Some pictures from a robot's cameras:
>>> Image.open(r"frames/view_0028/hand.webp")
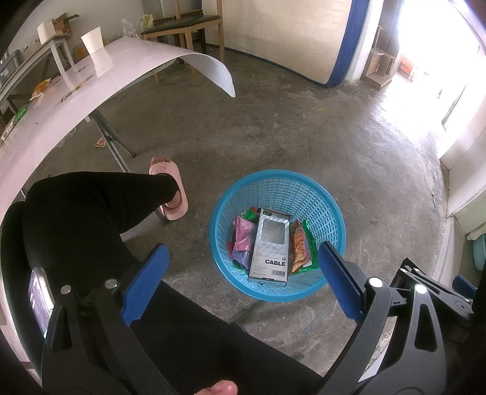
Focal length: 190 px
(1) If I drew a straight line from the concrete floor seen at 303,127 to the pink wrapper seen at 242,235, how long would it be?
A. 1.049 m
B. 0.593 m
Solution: B.
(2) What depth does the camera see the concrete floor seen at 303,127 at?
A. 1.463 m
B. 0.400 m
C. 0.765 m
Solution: C.
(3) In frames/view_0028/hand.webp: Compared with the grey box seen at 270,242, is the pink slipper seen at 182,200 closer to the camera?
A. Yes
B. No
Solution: B.
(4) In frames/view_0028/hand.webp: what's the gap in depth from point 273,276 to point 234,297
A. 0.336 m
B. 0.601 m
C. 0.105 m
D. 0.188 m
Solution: C.
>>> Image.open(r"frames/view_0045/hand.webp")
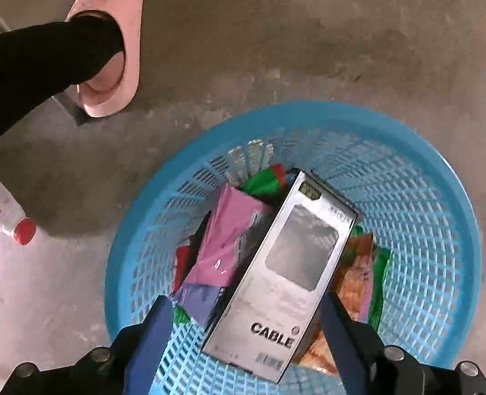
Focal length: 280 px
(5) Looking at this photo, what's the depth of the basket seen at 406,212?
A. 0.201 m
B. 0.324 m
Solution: A.
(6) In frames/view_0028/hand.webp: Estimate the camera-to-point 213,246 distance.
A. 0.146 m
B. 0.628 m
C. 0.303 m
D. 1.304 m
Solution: C.
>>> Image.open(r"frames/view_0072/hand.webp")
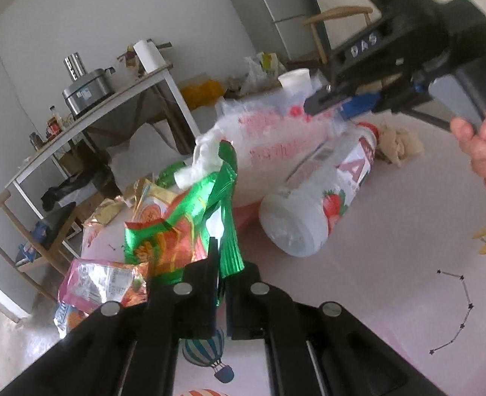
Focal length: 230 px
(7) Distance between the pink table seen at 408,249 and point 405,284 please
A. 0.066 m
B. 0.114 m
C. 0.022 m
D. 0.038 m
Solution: D.
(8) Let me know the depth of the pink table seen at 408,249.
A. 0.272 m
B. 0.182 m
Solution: B.
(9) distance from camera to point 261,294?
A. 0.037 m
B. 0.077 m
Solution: B.
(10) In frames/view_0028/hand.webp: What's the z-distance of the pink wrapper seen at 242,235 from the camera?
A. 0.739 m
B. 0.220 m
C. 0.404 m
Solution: C.
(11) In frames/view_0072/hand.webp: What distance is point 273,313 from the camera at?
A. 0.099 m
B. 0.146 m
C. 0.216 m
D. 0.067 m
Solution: D.
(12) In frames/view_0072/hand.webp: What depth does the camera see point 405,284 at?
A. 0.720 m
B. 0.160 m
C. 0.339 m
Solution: B.
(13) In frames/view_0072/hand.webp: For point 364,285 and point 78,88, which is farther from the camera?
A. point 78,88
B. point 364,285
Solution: A.
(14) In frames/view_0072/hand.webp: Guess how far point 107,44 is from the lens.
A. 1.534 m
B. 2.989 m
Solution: A.
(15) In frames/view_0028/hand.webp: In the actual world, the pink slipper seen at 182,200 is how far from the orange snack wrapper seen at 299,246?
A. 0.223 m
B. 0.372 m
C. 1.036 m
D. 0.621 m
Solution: B.
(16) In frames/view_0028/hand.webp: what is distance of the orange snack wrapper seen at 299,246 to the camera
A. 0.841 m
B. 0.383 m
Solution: B.
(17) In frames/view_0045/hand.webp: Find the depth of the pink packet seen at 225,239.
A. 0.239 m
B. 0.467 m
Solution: A.
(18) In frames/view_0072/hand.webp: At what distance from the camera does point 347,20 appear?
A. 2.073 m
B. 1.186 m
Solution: B.
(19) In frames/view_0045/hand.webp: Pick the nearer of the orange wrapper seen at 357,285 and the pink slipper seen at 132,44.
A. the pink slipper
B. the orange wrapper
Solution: B.
